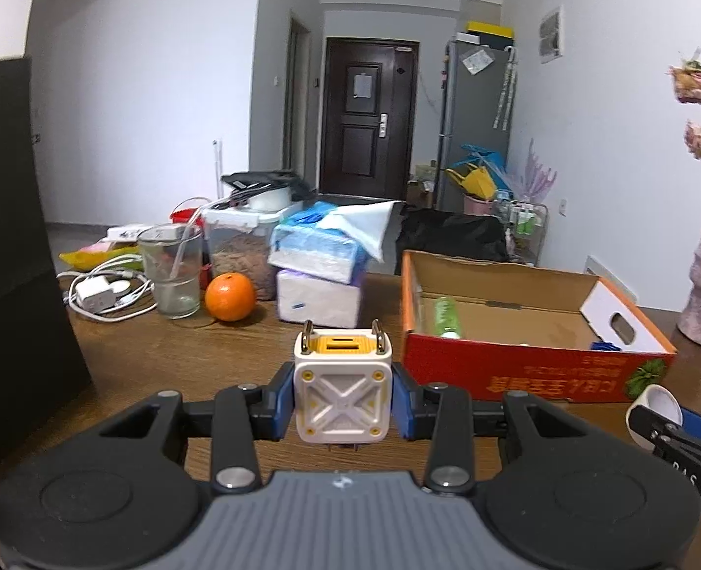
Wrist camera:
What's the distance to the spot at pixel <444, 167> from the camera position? 282.2 centimeters
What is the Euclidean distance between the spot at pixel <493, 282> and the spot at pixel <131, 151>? 313.3 centimeters
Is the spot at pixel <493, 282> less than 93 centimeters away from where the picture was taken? yes
